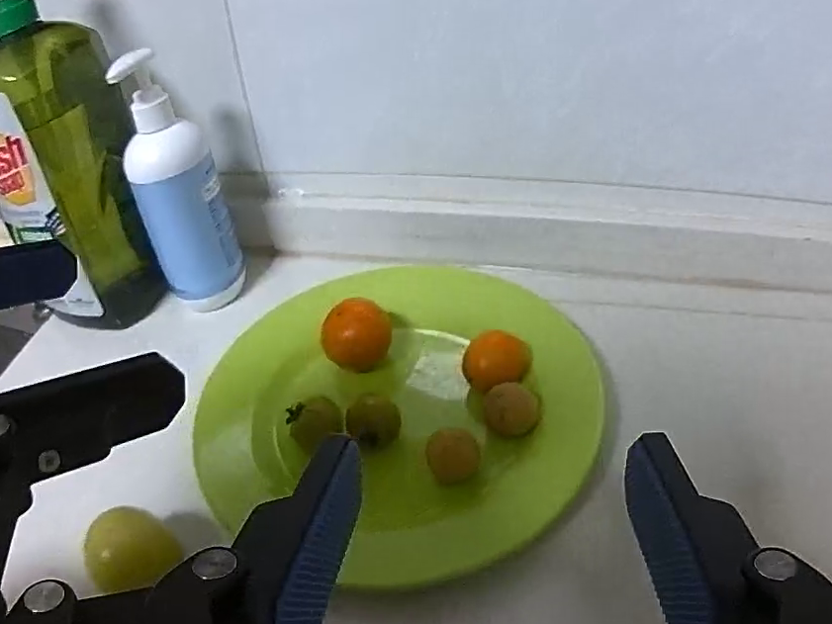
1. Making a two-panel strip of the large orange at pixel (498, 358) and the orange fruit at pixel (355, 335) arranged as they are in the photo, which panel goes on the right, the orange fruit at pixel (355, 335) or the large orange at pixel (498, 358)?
the large orange
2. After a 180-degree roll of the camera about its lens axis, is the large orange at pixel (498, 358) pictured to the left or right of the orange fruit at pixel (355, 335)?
left
